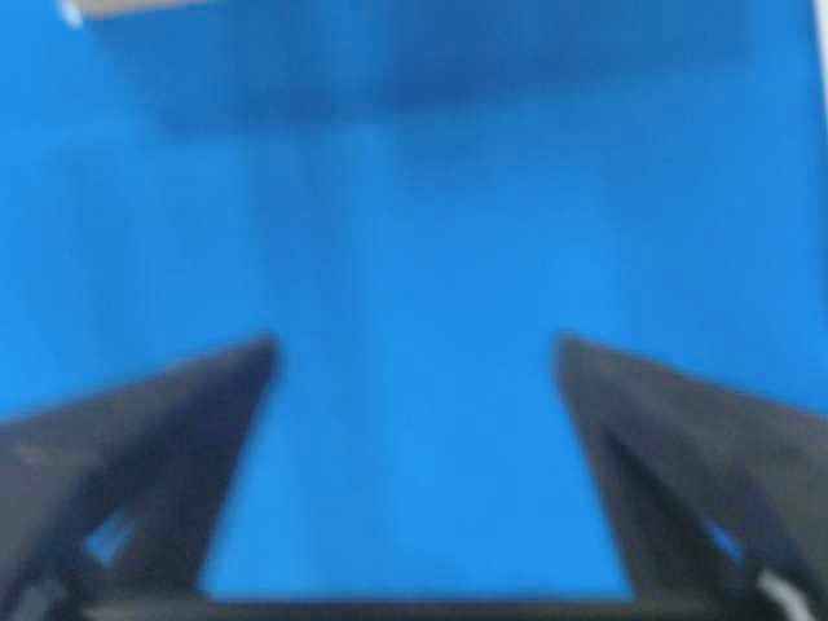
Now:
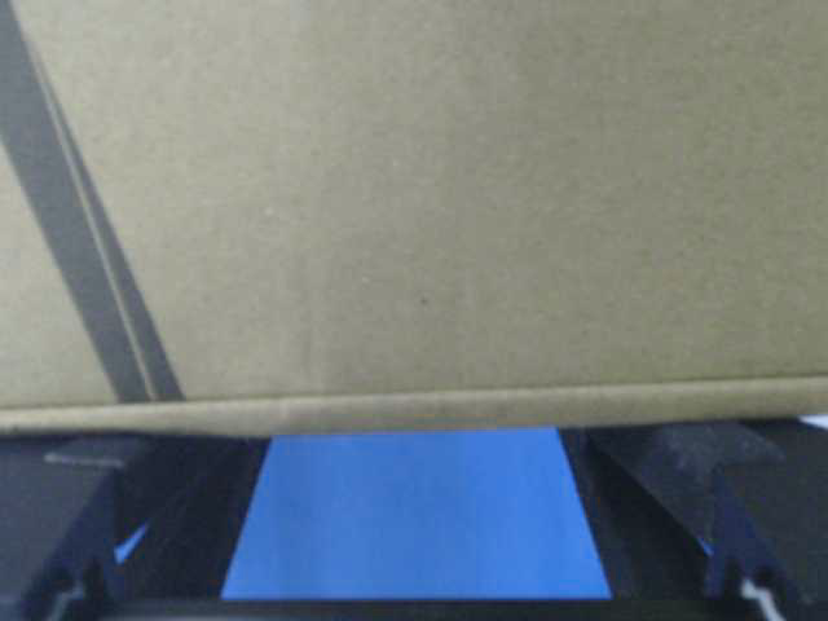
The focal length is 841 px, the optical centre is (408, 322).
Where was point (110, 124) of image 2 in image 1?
out of view
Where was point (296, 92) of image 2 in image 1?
out of view
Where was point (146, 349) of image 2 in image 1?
out of view
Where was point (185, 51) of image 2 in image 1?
out of view
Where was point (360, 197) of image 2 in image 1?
out of view
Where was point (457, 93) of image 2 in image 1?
out of view
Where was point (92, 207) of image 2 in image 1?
out of view
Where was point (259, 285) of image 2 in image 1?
out of view
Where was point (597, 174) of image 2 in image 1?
out of view
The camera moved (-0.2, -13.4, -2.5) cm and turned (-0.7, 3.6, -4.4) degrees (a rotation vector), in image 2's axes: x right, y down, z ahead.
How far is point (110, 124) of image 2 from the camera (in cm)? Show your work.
Match in image 1: out of view, so can't triangulate
Depth by eye ≈ 8.7 cm
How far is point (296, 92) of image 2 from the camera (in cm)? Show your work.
Match in image 1: out of view, so can't triangulate
Depth by eye ≈ 8.5 cm
